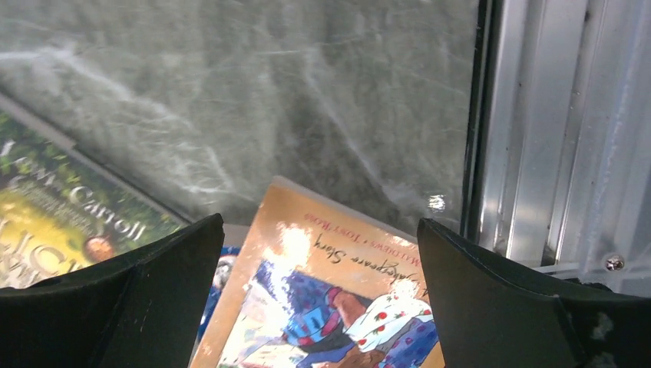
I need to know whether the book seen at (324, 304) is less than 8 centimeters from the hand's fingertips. yep
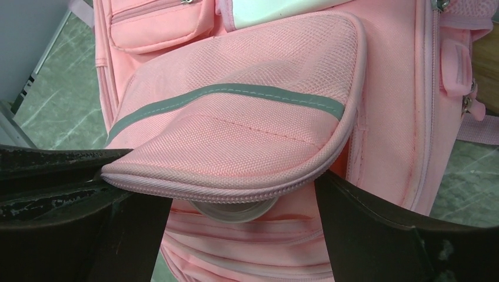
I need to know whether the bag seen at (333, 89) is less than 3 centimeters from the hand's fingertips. nope
